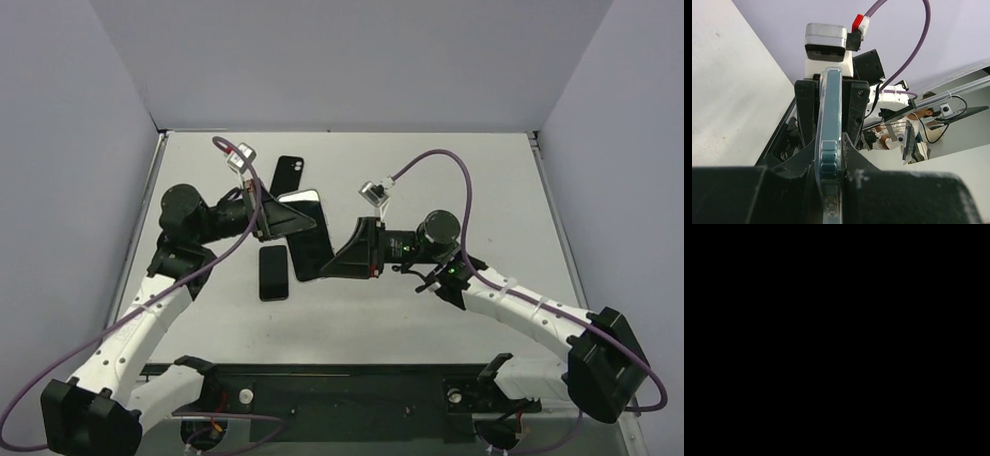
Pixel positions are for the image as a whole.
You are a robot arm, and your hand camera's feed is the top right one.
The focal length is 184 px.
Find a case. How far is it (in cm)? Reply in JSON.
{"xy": [830, 107], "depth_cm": 9.6}
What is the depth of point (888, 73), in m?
0.840
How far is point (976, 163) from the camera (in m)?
2.184
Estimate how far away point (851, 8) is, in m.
0.681
